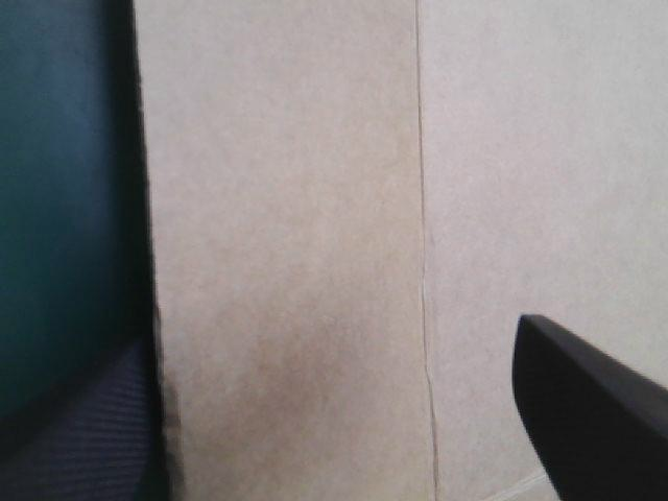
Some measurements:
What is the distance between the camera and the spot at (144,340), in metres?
roughly 0.111 m
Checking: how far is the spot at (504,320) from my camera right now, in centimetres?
roughly 19.9 cm
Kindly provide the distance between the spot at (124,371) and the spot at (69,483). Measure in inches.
roughly 0.9 in
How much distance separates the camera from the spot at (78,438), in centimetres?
roughly 8.5 cm
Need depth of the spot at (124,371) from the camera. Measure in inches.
roughly 4.0 in
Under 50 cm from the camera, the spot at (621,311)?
yes
